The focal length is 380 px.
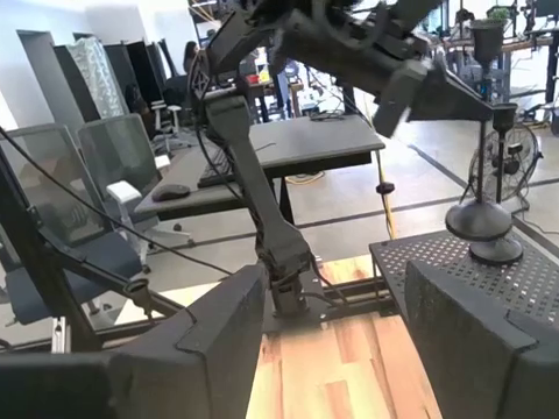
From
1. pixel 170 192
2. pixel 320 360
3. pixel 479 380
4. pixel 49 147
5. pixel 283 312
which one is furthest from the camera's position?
pixel 49 147

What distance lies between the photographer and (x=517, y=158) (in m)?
2.404

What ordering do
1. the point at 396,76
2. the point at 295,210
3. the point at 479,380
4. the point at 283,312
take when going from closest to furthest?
the point at 479,380 < the point at 396,76 < the point at 283,312 < the point at 295,210

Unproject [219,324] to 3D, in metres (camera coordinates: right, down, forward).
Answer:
(-0.011, 0.020, 0.068)

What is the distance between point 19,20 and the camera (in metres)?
4.392

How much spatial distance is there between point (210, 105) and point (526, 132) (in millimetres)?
2572

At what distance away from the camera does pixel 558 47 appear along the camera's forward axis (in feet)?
12.104

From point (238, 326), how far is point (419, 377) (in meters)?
0.527

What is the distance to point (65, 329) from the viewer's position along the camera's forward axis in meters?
0.633

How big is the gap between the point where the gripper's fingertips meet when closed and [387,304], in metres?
0.587

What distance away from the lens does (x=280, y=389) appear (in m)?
0.547

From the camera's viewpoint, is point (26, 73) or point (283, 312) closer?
point (283, 312)

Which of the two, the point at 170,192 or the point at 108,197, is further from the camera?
the point at 108,197

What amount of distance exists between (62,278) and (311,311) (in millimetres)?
407

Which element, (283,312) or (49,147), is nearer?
(283,312)

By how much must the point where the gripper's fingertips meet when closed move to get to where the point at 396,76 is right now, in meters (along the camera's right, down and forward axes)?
(0.069, -0.117, 0.166)

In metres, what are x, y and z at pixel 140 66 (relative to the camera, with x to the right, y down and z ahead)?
(-1.815, -1.871, 5.063)

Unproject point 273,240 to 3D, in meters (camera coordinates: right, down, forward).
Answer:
(-0.009, 0.049, 0.601)

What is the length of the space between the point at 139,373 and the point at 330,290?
67.8 cm

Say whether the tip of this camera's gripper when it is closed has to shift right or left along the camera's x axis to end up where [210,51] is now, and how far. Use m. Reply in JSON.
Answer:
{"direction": "left", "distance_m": 0.113}

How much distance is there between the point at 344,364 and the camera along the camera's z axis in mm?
561

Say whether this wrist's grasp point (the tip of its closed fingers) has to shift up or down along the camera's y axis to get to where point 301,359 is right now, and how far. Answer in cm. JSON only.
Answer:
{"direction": "down", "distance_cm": 21.5}

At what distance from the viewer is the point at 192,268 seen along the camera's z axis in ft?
8.562

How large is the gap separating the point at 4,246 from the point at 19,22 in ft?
12.779

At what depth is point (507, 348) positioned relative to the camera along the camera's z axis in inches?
2.35

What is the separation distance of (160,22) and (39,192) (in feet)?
12.584

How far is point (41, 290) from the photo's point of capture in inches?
23.98
